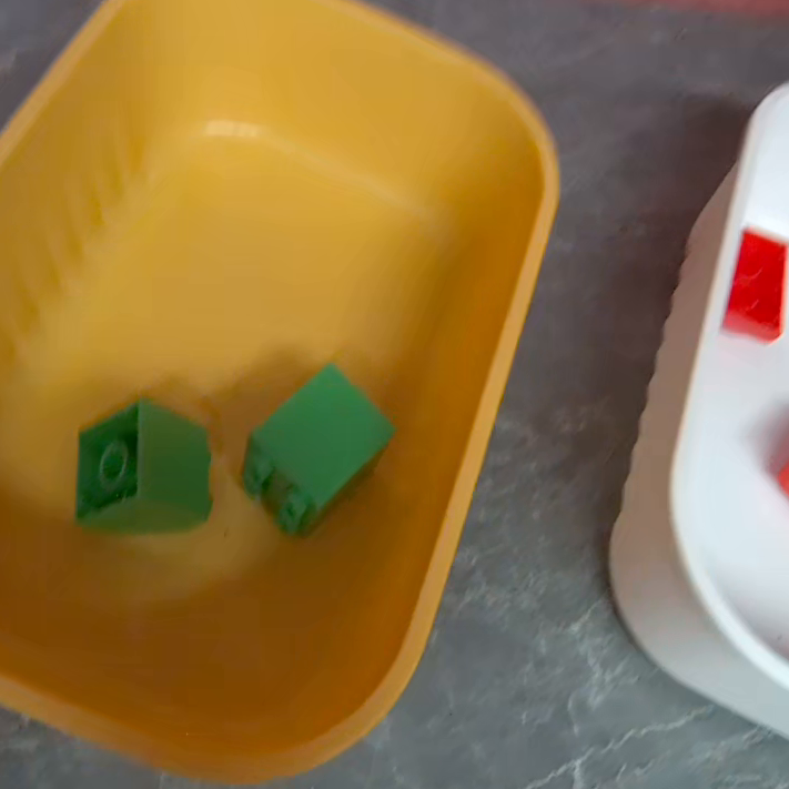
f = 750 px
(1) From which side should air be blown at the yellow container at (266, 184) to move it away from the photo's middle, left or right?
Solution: Right.
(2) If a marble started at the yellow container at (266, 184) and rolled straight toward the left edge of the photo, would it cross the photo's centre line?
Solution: No.
